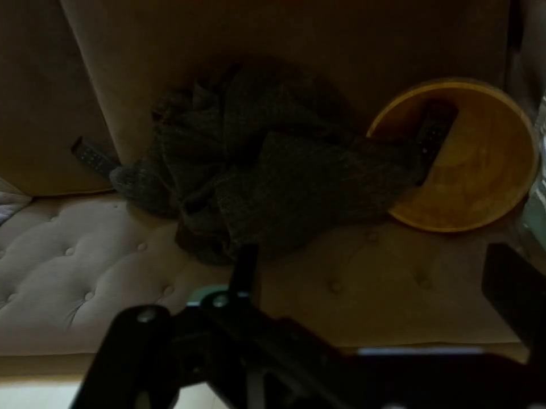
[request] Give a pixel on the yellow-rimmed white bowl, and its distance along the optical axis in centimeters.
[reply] Not in frame.
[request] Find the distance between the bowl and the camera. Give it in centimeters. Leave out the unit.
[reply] 74.8
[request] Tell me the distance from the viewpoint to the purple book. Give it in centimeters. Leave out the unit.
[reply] Not visible.
